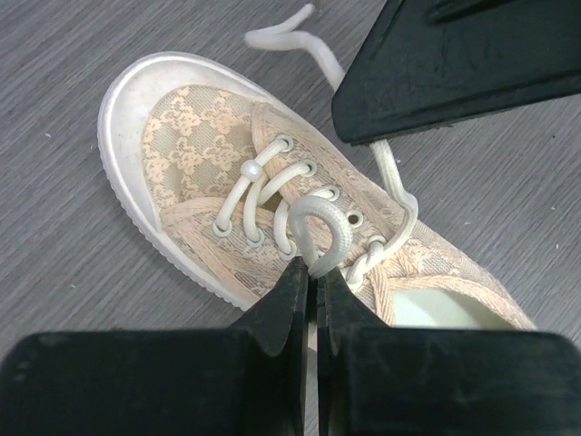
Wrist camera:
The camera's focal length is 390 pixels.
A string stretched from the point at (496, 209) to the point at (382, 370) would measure 9.1 inches.
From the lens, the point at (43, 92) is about 9.1 inches away.
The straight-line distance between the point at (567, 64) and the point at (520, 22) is 0.5 inches.
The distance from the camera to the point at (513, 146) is 9.3 inches.
